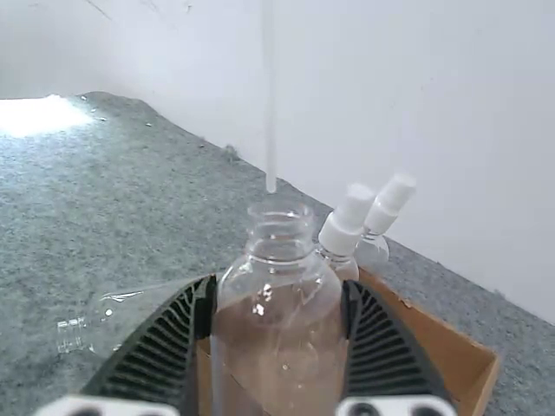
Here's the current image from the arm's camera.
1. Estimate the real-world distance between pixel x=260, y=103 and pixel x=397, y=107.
201 mm
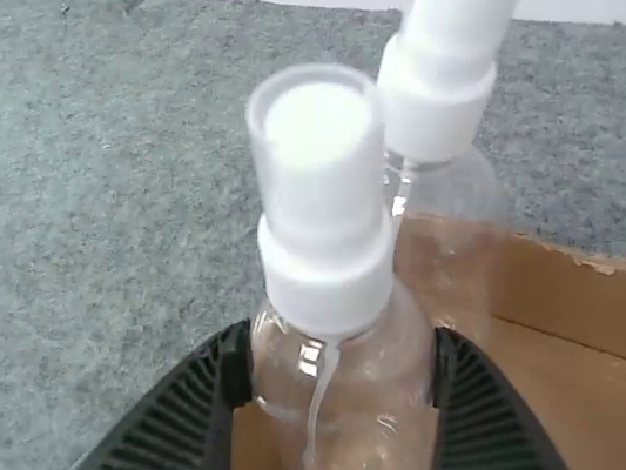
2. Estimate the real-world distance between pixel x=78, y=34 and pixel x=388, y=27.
227 mm
